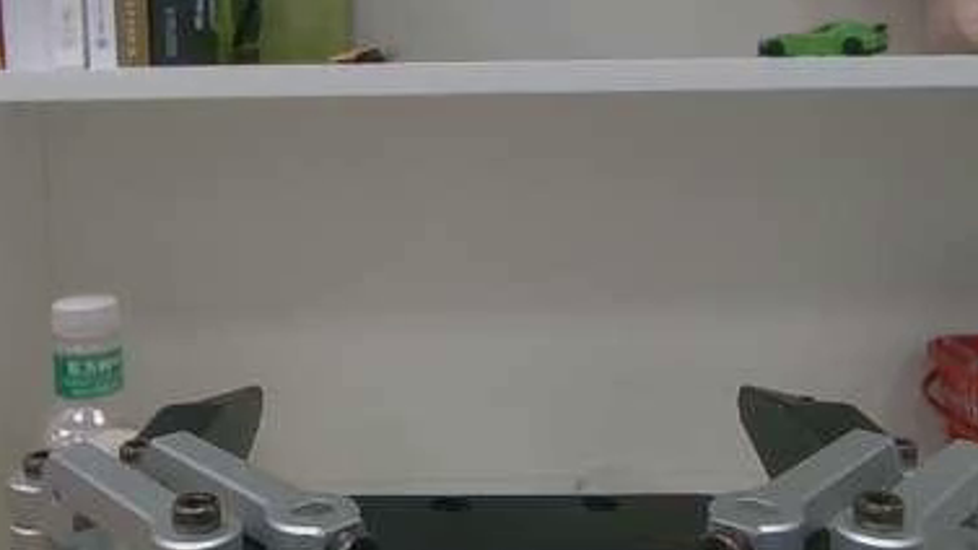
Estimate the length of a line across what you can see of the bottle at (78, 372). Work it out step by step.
Real size ≈ 3.9 cm
Edges: (55, 371), (122, 374)
Apparent size = √((122 − 55)² + (374 − 371)²) = 67 px
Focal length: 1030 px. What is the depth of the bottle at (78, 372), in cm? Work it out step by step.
Depth = focal length × real size / apparent size = 1030 × 3.9 / 67 = 60.0 cm
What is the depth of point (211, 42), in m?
0.678
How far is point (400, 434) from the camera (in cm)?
84.9
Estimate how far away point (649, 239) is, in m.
0.840
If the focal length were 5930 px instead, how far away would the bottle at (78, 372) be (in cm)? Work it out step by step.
Depth = focal length × real size / apparent size = 5930 × 3.9 / 67 = 345.2 cm
